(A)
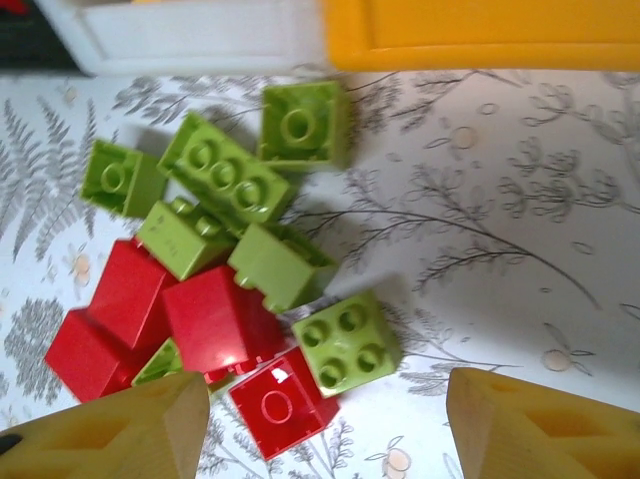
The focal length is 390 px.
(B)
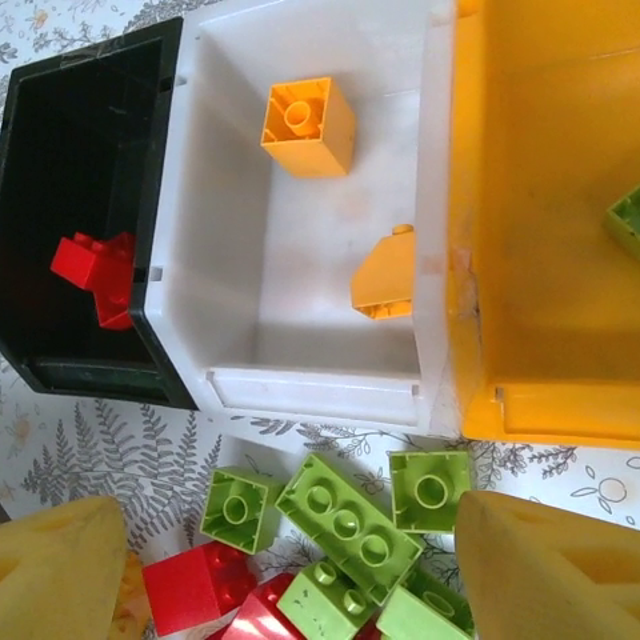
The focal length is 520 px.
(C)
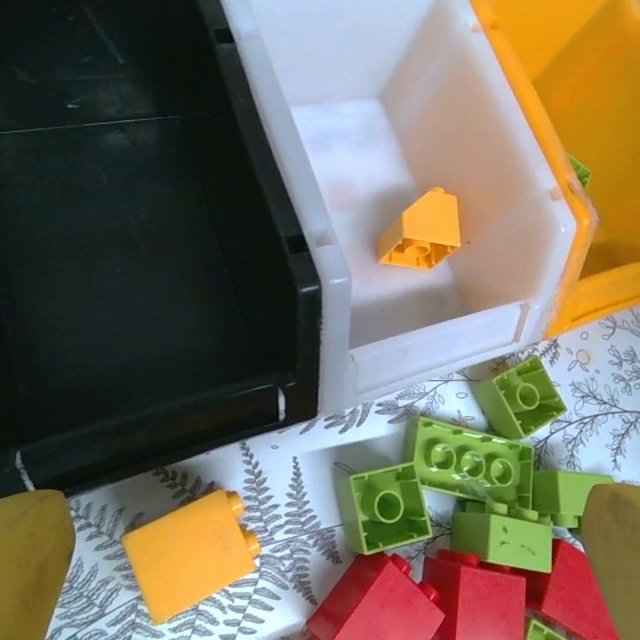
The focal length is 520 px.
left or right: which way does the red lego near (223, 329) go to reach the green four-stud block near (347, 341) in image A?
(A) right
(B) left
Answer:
(A)
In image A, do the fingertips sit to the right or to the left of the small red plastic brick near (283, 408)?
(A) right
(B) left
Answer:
(A)
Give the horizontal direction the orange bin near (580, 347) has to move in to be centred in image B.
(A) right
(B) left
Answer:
(B)
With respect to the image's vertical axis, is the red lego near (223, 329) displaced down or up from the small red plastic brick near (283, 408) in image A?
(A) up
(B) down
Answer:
(A)
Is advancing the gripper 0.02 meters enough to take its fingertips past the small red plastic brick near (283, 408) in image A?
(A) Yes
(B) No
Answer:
(B)
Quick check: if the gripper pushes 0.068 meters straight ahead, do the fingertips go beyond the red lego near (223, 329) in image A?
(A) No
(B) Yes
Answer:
(B)
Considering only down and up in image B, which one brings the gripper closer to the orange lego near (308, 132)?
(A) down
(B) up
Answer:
(B)
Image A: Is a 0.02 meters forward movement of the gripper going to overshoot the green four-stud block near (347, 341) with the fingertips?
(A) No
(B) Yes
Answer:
(A)
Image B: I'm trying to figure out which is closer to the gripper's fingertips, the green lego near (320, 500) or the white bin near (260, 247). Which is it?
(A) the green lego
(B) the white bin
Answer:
(A)
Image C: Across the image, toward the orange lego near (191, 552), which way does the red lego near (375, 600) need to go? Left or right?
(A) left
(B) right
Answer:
(A)
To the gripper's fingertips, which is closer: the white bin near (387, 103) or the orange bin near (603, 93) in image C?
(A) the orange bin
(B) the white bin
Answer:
(B)
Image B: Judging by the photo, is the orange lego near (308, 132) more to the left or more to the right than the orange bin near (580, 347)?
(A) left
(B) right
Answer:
(A)
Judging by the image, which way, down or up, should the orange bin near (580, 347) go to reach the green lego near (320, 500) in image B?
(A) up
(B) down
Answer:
(B)
